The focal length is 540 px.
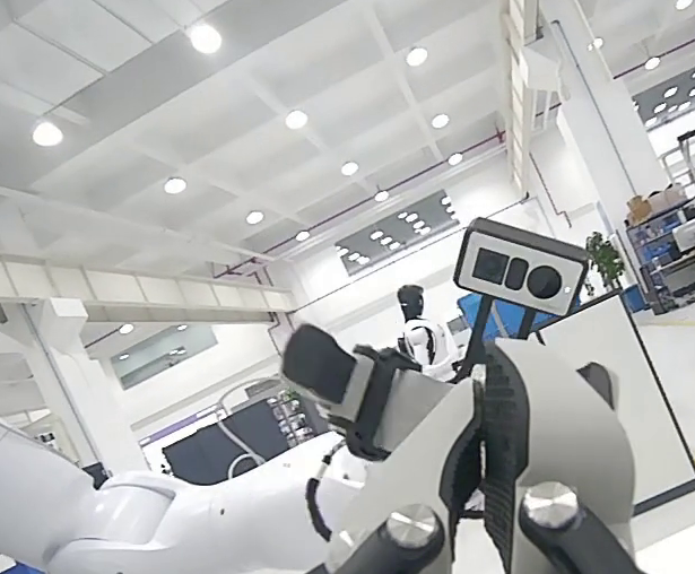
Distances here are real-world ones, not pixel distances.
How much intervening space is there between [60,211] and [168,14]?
222.0 cm

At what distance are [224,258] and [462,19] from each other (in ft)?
12.603

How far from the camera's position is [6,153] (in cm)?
426.5

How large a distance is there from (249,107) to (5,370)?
3.801 meters

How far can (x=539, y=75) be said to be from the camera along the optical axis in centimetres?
458.5

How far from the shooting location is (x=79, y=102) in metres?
4.108

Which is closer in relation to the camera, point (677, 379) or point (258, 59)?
point (677, 379)

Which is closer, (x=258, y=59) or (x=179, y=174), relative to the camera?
(x=258, y=59)

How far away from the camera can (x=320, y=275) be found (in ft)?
22.025

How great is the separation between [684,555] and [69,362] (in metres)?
5.784

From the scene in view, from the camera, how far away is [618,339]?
2136 millimetres

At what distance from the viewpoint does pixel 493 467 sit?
11.0cm

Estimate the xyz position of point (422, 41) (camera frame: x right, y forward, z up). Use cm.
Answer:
(65.2, 476.8, 204.0)

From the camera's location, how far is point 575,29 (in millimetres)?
4496

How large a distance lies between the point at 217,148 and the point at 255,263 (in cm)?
217.8

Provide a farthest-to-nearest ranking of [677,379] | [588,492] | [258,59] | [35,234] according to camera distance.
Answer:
[35,234] → [258,59] → [677,379] → [588,492]

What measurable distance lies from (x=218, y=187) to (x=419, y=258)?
2.179 m

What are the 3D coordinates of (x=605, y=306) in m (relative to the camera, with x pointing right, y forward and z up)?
(1.097, 2.166, -0.061)

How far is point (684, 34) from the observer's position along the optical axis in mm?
5741

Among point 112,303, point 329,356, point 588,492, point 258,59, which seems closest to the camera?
point 588,492

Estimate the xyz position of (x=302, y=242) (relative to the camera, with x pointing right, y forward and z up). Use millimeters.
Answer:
(-486, 6902, 545)

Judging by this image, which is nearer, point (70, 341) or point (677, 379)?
point (677, 379)

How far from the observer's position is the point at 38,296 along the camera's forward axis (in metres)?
5.329
